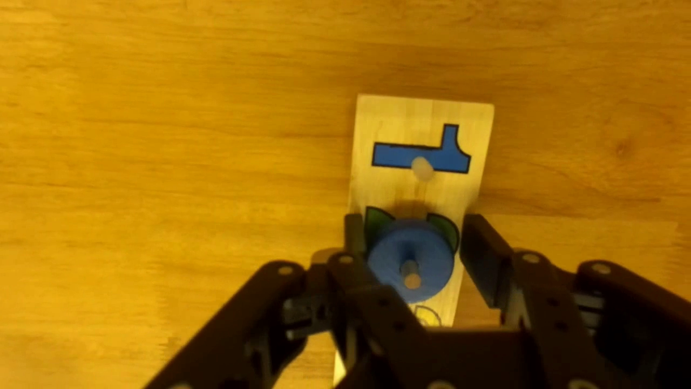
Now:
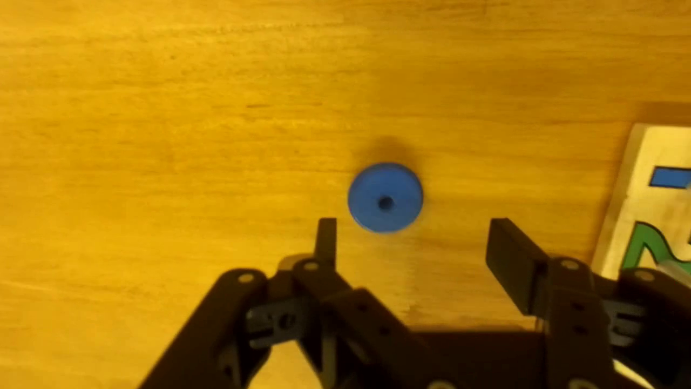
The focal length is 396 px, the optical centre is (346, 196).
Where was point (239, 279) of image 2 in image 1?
on the gripper
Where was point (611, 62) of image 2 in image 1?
[333, 70]
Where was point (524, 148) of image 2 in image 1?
[258, 163]
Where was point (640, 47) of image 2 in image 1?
[361, 55]
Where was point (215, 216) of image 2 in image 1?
out of view
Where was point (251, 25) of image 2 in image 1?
out of view
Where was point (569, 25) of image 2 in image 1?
[283, 25]
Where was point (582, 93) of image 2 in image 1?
[308, 104]
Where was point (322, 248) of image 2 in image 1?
on the gripper
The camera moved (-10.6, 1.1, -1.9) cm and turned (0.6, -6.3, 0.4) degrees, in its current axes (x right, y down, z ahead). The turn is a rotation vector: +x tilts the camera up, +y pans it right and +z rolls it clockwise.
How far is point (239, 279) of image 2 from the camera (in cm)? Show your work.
Same point in image 1: it moves with the camera, so can't triangulate
Depth by eye ≈ 11.1 cm
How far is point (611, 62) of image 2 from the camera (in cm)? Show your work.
Same point in image 1: (333, 70)
Lens distortion: small
Corrected for the turn = (333, 70) rotated by (-0.6, 6.3, -0.4) degrees = (376, 74)
Shift in x = 376 - 611 = -235 px
Pixels from centre = 376 - 346 = 30 px
Depth = (focal length × move right - pixels from centre × move ahead) / shift = (396 × (-10.6) - 30 × (-1.9)) / (-235) = (-4197.6 - (-57)) / (-235) = -4140.6 / (-235) = 17.6 cm
